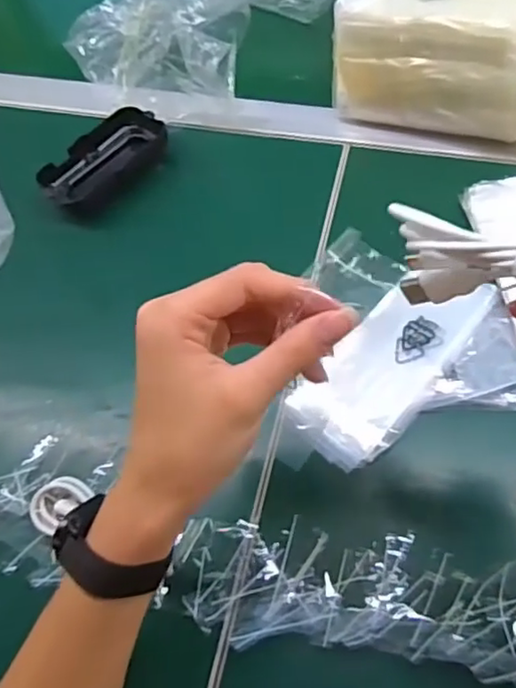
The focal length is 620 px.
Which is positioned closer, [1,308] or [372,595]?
[372,595]

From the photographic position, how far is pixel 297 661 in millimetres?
351

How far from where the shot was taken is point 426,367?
0.414 metres

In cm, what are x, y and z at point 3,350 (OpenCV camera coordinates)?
(-23.3, 0.5, 62.5)

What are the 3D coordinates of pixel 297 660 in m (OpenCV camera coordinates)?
(0.025, 0.179, 0.351)

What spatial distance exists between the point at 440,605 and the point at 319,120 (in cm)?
41.2

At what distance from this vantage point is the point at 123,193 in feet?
1.772

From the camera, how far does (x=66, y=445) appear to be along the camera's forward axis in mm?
439

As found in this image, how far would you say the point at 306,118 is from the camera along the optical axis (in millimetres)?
555

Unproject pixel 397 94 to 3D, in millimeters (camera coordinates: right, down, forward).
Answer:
(119, -209, 502)

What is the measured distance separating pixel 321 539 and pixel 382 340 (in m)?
0.142

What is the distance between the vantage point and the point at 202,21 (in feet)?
1.755

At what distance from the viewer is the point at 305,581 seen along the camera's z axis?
0.369 m

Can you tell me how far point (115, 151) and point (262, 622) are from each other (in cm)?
40.4

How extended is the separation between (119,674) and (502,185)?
41.9 centimetres

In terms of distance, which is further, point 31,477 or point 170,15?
point 170,15

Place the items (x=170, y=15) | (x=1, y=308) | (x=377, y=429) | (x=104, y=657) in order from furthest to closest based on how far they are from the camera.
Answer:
(x=1, y=308), (x=170, y=15), (x=377, y=429), (x=104, y=657)

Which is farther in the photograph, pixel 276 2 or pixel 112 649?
pixel 276 2

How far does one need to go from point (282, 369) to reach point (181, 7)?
0.405 m

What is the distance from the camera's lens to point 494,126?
482 mm

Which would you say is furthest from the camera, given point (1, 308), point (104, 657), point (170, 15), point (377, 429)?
point (1, 308)

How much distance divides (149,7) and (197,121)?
0.102m

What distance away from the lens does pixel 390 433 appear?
0.398 metres
